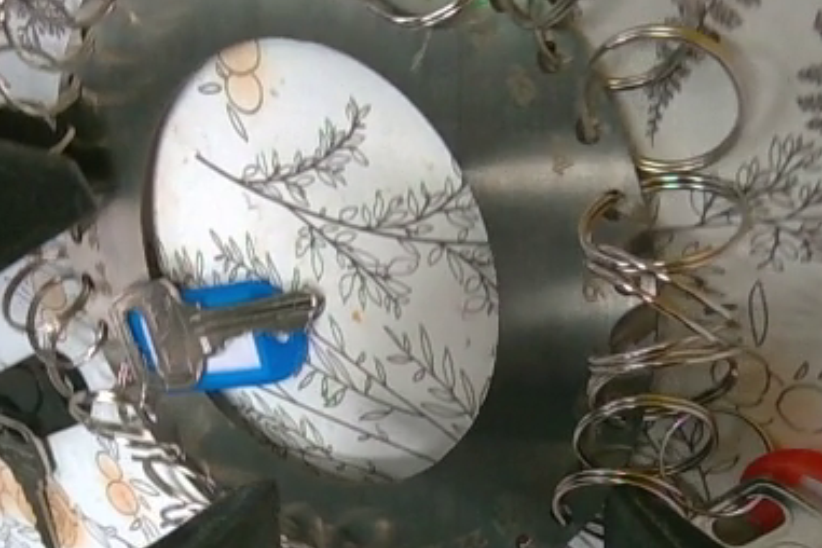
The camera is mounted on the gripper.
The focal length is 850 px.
Width-wise, the blue-tagged key near (201,337) comes in at 0.02m.
In camera coordinates, the blue tag near (255,359) has a depth of 0.18m.
The z-distance from the camera to the blue-tagged key near (201,337) is 0.18m.
